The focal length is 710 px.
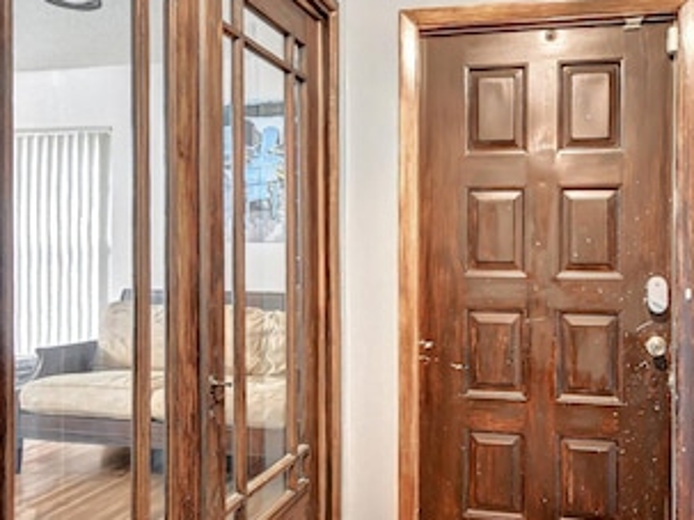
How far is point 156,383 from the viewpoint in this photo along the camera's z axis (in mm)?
1608

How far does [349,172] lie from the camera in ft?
8.97

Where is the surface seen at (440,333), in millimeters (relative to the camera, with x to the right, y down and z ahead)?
(360, 278, 2651)

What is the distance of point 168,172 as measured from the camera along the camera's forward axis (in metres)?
1.66

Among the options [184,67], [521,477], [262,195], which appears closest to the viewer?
[184,67]

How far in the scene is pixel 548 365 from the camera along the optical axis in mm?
2517

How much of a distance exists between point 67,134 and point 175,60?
15.0 inches

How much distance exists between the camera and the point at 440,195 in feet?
8.70

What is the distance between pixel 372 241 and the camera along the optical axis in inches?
107

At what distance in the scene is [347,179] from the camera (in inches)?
107

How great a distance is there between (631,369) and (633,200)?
601mm

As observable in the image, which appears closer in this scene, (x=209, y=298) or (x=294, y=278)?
(x=209, y=298)

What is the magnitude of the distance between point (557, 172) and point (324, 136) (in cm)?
85

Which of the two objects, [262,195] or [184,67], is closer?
[184,67]

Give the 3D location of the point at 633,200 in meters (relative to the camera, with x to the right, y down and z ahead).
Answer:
(1.01, -0.21, 2.43)

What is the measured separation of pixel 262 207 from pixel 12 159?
0.97 m

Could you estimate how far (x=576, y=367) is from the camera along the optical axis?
2.49 metres

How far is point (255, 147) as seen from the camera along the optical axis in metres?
2.12

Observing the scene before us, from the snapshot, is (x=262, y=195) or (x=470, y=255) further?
(x=470, y=255)

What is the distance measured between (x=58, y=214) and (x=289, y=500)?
1.33 m

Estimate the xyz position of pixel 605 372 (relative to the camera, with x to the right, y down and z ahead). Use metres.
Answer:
(0.93, 0.40, 2.46)

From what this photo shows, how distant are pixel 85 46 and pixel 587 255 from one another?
175 cm

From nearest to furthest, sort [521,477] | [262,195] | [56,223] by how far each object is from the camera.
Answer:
1. [56,223]
2. [262,195]
3. [521,477]
